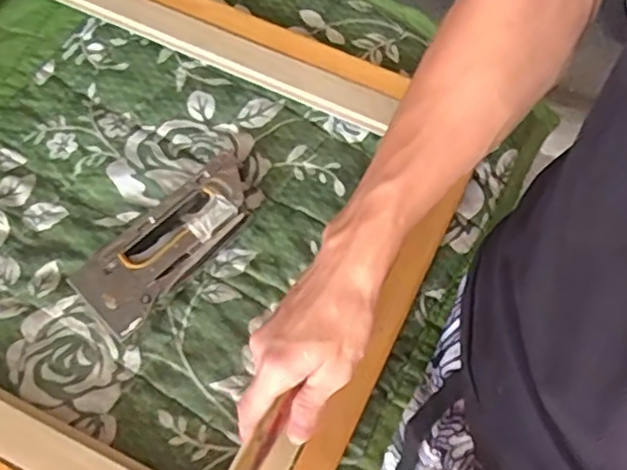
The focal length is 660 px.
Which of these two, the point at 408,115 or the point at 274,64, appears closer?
the point at 408,115

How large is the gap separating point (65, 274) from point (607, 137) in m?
0.463

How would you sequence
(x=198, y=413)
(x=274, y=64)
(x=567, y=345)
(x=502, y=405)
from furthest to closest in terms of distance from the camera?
1. (x=274, y=64)
2. (x=198, y=413)
3. (x=502, y=405)
4. (x=567, y=345)

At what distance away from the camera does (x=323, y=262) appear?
420 mm

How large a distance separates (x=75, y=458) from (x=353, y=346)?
23.0 cm

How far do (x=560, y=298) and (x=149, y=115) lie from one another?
459 mm

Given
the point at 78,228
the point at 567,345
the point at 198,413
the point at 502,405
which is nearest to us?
the point at 567,345

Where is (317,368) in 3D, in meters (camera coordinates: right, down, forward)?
(0.002, 0.084, 0.412)

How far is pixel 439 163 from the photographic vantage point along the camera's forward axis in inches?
15.96

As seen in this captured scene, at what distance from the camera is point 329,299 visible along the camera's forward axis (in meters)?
0.408

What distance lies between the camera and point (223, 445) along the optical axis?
0.509m

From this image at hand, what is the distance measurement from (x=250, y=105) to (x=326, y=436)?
32.6 cm

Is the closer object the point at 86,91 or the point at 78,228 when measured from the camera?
the point at 78,228

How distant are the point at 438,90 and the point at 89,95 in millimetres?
398

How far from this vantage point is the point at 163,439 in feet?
1.660

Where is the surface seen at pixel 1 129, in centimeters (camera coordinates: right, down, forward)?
(-29.6, -10.0, 63.2)

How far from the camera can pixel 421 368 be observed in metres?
0.550

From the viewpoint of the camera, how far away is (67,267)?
1.878ft

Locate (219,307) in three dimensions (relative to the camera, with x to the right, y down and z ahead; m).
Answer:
(-0.079, 0.061, 0.555)

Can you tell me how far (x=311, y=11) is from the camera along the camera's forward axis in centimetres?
70.0

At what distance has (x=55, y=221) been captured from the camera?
593 mm

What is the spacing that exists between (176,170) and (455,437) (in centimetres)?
34.3

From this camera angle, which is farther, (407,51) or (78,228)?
(407,51)
